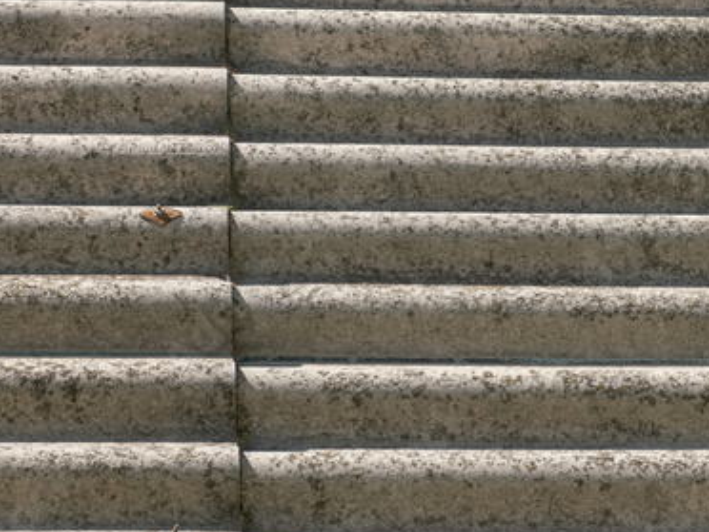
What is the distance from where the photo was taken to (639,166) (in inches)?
274

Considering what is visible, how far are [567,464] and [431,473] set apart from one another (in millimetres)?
484

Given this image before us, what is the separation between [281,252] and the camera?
6.78 m

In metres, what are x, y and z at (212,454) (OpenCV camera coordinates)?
(-0.49, 0.65, 6.26)

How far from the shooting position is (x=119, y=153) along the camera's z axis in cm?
684

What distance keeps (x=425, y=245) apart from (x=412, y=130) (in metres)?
0.54

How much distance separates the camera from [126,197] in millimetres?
6861

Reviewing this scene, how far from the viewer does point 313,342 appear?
6.62 metres

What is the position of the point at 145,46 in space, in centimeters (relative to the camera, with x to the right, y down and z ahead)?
(-83, -87, 718)

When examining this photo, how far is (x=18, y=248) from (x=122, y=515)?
3.67 feet

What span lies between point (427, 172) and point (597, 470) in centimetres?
137

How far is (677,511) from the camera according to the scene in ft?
20.8

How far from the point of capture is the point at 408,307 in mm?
6632

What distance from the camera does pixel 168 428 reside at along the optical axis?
6398 millimetres

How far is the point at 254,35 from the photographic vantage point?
23.8 ft

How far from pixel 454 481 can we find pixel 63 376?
1.42 m

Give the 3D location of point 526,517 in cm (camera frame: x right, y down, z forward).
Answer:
(61, 89, 632)

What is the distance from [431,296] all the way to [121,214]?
119cm
